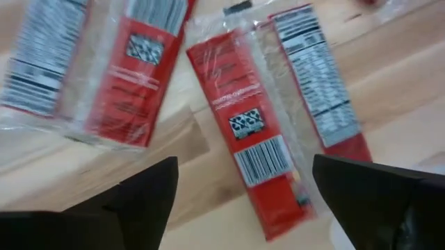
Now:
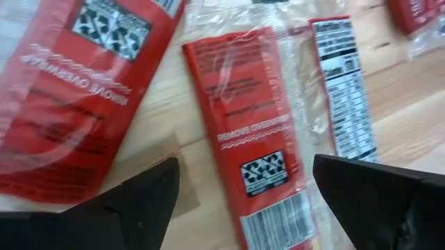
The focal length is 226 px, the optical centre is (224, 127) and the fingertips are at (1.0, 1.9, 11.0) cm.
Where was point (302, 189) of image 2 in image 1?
[277, 134]
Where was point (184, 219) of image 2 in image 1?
[200, 159]
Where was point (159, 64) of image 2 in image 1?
[175, 64]
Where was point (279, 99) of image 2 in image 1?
[251, 73]
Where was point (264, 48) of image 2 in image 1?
[236, 42]
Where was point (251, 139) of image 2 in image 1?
[233, 102]
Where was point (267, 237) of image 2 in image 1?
[254, 166]
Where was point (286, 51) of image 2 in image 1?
[252, 40]
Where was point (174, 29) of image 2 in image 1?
[180, 42]
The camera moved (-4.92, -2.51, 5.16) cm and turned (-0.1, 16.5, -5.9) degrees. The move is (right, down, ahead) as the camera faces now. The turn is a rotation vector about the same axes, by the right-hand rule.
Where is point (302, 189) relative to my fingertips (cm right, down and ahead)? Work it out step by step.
Same point in image 1: (277, 134)
Lens distortion: small
Corrected for the turn = (277, 134) rotated by (0.1, -16.5, 5.9) degrees = (210, 135)
Disparity in x = 210 − 302 = -92 px
Pixels from centre = 210 − 224 = -14 px
Depth = (focal length × move right − pixels from centre × move ahead) / disparity = (226 × (-4.92) − (-14) × 5.16) / (-92) = (-1111.92 − (-72.24)) / (-92) = -1039.68 / (-92) = 11.3 cm
Right of the camera = (x − centre x) × depth / focal length = (302 − 224) × 11.3 / 226 = 3.9 cm
Down from the camera = (y − centre y) × depth / focal length = (189 − 127) × 11.3 / 226 = 3.1 cm
From the fingertips = (right, down, depth) − fingertips = (3.9, 3.1, 11.3) − (1.0, 1.9, 11.0) = (2.9, 1.2, 0.3) cm
Would closing now pinch that exact spot? maybe
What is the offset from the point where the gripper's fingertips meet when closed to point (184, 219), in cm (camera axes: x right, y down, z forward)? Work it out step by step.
Same point in image 1: (200, 159)
Lens distortion: small
Corrected for the turn = (200, 159) rotated by (0.1, -16.5, 5.9) degrees = (127, 155)
Disparity in y = 155 − 219 = -64 px
Pixels from centre = 155 − 127 = 28 px
Depth = (focal length × move down − pixels from centre × move ahead) / disparity = (226 × (-2.51) − 28 × 5.16) / (-64) = (-567.26 − 144.48) / (-64) = -711.74 / (-64) = 11.1 cm
Right of the camera = (x − centre x) × depth / focal length = (184 − 224) × 11.1 / 226 = -2.0 cm
Down from the camera = (y − centre y) × depth / focal length = (219 − 127) × 11.1 / 226 = 4.5 cm
From the fingertips = (right, down, depth) − fingertips = (-2.0, 4.5, 11.1) − (1.0, 1.9, 11.0) = (-3.0, 2.6, 0.1) cm
Would closing now pinch that exact spot? no
